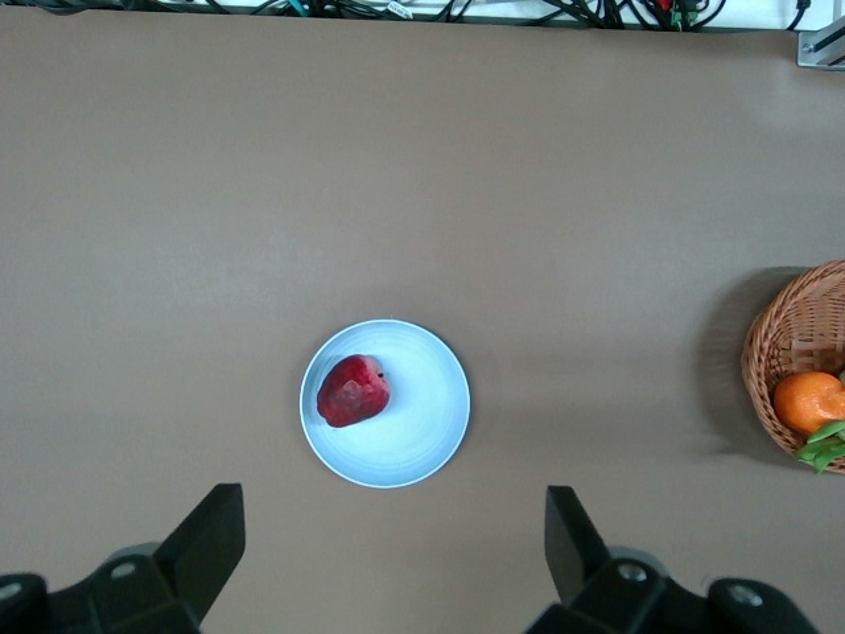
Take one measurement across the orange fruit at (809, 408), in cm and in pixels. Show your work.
Physical span ≈ 7.1 cm
Opposite edges: (809, 373), (809, 435)
Span in pixels = 435 - 373 = 62 px
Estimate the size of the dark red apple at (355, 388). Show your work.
Physical span ≈ 8.0 cm
Opposite edges: (317, 406), (383, 376)
Span in pixels = √((383 - 317)² + (406 - 376)²) = 72 px
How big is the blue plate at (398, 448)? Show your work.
Physical span ≈ 19.8 cm
Opposite edges: (300, 403), (469, 403)
Span in pixels = 469 - 300 = 169 px
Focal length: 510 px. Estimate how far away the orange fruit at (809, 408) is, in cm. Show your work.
Depth = focal length × physical span / span in pixels = 510 × 7.1 / 62 = 58.4 cm
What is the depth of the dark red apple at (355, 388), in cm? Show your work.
Depth = focal length × physical span / span in pixels = 510 × 8.0 / 72 = 56.7 cm
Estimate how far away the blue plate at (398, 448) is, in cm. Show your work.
Depth = focal length × physical span / span in pixels = 510 × 19.8 / 169 = 59.8 cm
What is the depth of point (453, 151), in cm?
61.9
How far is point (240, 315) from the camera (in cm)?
61.2
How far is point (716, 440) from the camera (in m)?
0.638
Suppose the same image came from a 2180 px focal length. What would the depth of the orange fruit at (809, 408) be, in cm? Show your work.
Depth = focal length × physical span / span in pixels = 2180 × 7.1 / 62 = 249.6 cm
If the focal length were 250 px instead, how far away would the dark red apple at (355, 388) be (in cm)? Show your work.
Depth = focal length × physical span / span in pixels = 250 × 8.0 / 72 = 27.8 cm
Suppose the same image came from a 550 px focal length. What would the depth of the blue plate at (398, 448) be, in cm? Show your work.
Depth = focal length × physical span / span in pixels = 550 × 19.8 / 169 = 64.4 cm
